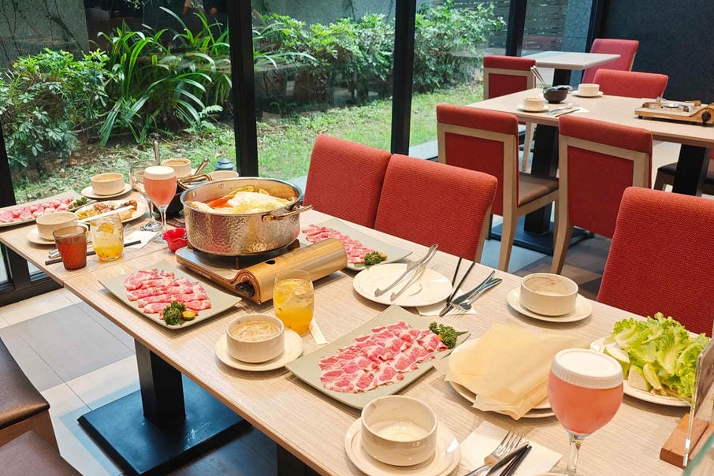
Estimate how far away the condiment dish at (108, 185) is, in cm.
200.5
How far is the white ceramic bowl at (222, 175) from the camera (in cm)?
199.0
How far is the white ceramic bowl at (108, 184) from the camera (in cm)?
200.5
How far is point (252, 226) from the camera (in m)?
1.39
